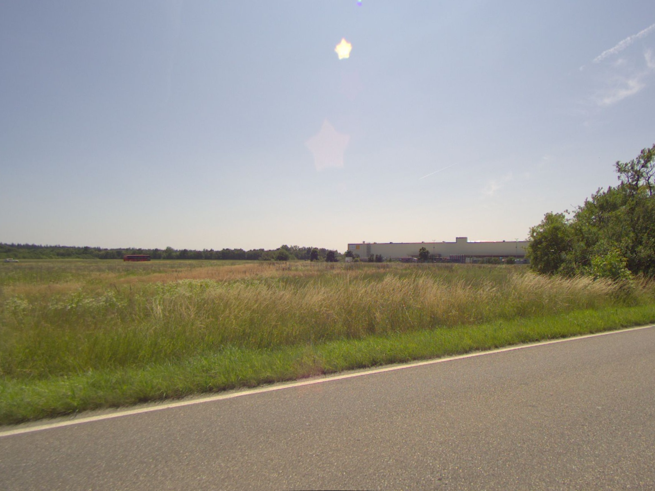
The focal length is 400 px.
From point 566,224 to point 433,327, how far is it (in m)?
20.3

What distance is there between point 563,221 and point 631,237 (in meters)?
6.64

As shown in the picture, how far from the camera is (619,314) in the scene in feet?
32.1

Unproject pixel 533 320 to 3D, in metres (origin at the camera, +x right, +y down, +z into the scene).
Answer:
(4.39, 1.54, 8.49)

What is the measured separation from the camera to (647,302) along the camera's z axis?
12633 mm

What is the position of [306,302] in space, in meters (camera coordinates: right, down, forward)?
(-0.41, 1.09, 8.02)

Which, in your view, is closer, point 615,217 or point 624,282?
point 624,282

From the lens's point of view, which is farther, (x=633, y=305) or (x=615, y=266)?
(x=615, y=266)

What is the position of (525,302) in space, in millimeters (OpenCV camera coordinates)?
(5714, 1578, 11496)

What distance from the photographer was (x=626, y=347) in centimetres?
666

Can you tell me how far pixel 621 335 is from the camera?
7920 mm

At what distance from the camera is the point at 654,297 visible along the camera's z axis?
1373 cm

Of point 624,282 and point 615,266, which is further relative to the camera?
point 615,266

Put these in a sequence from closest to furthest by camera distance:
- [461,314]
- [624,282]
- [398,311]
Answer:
1. [398,311]
2. [461,314]
3. [624,282]

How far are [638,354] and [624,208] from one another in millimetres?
15172

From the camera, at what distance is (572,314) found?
9513 mm

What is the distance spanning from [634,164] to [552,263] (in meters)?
6.46

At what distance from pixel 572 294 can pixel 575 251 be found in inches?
380

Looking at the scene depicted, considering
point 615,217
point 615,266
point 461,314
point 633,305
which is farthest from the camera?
point 615,217

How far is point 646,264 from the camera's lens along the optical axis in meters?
16.0

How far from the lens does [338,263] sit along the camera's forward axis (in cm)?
5150

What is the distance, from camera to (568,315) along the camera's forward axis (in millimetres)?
9546

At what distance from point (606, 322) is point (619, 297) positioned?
558cm
